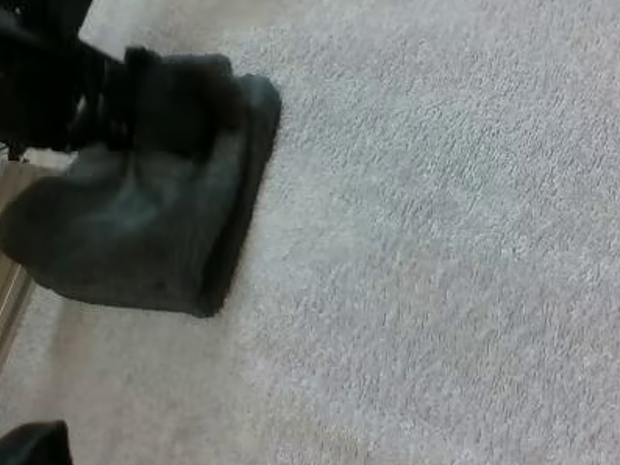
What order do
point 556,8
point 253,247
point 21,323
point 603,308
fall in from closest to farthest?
point 603,308 < point 556,8 < point 253,247 < point 21,323

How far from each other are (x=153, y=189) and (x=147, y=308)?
7.2cm

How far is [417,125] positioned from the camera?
0.502m

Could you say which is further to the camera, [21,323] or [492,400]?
[21,323]

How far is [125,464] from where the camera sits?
1.780ft

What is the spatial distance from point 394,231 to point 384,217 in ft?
0.036

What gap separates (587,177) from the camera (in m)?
0.430

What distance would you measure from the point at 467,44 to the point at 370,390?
18.9 centimetres

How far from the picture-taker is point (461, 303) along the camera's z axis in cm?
44.5

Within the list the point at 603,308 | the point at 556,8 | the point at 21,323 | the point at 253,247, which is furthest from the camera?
the point at 21,323

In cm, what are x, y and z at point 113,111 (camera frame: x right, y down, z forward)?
(-10.5, -6.5, 51.5)

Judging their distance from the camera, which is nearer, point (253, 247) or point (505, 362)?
point (505, 362)

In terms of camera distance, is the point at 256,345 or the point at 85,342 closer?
the point at 256,345

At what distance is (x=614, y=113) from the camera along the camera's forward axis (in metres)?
0.434

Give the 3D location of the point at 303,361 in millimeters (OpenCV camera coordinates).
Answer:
(-3, 67, 490)

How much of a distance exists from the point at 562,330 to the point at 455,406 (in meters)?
0.060

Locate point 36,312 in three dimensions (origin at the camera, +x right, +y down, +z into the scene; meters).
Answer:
(-0.184, 0.054, 0.646)

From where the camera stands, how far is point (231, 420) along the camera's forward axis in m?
0.506

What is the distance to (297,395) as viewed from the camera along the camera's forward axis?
0.485m

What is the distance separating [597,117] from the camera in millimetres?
438

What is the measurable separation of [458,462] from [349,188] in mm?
167

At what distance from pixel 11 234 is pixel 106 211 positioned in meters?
0.066

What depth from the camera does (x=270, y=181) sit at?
554 millimetres
